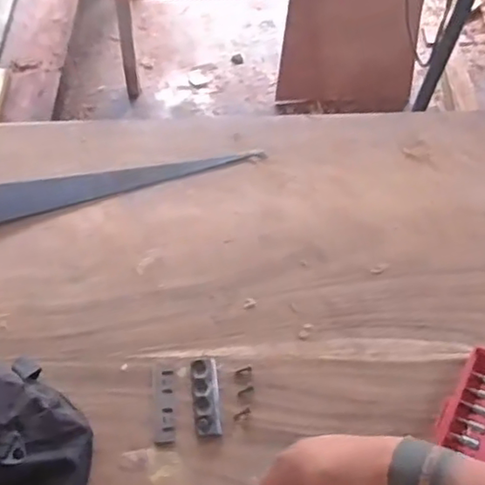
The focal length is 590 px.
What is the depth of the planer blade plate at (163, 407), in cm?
78.6
